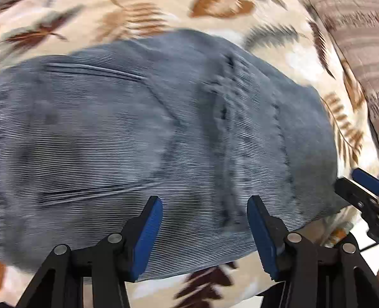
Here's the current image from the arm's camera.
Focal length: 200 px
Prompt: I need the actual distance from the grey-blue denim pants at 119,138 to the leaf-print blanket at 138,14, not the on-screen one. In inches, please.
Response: 7.8 inches

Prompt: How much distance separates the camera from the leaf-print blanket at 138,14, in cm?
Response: 22.2 centimeters

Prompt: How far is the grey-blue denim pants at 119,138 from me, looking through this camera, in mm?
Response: 151 millimeters

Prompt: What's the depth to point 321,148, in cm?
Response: 19.3 centimeters

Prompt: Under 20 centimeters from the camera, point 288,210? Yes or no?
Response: yes

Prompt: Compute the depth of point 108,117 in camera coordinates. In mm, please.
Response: 151 millimeters

